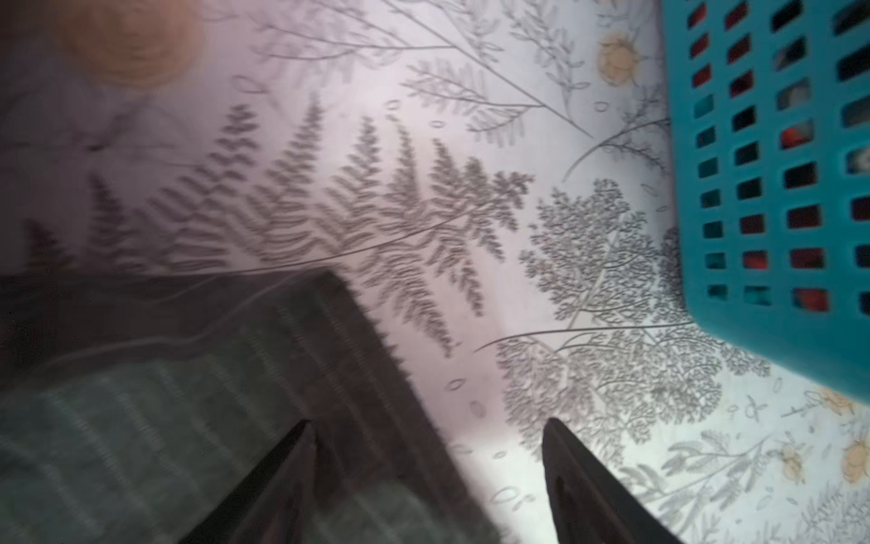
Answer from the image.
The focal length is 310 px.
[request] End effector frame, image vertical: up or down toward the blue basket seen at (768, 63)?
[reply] Go up to aim at the blue basket seen at (768, 63).
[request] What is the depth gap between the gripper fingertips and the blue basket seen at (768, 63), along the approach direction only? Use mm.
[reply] Roughly 47mm ahead of the tips.
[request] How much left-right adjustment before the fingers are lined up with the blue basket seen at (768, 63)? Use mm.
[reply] Something like 106mm to the right.
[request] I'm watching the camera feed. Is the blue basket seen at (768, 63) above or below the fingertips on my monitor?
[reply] In the image, the blue basket seen at (768, 63) is above the fingertips.
